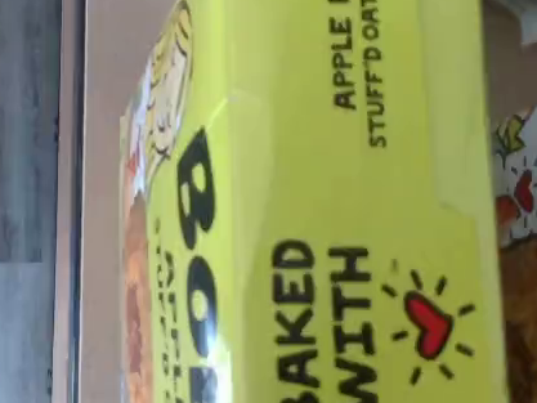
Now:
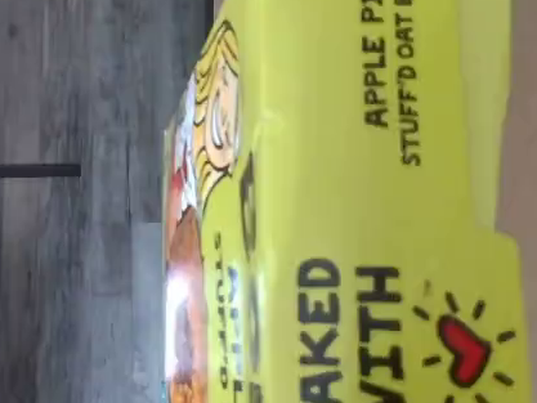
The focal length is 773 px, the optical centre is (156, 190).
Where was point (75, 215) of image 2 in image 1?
out of view
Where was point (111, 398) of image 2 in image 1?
out of view
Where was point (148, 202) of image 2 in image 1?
out of view
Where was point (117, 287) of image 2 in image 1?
out of view
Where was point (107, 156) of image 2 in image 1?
out of view
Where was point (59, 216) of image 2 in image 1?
out of view
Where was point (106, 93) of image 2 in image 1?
out of view
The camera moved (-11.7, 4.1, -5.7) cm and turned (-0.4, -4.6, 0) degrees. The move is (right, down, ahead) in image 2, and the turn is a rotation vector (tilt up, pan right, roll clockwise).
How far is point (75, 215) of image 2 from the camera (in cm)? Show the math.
Match in image 1: out of view, so can't triangulate
Depth by eye ≈ 104.9 cm
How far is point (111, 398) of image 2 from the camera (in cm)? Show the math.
Match in image 1: out of view, so can't triangulate
Depth by eye ≈ 100.9 cm
